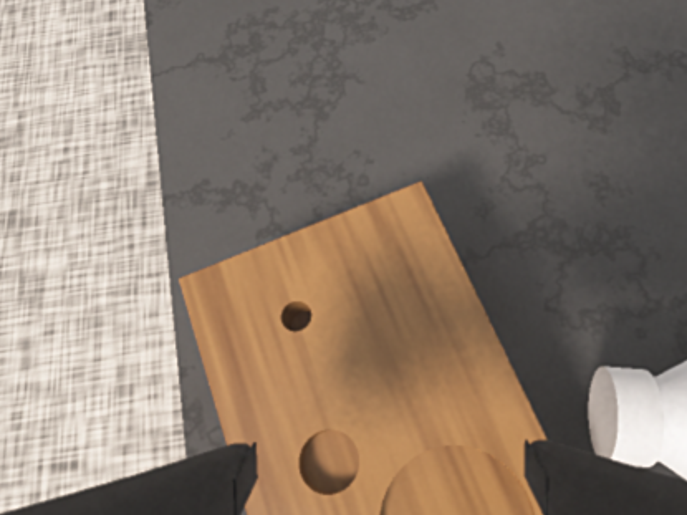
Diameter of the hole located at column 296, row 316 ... 1 centimetre
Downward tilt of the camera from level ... 69 deg
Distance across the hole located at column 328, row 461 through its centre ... 2 centimetres
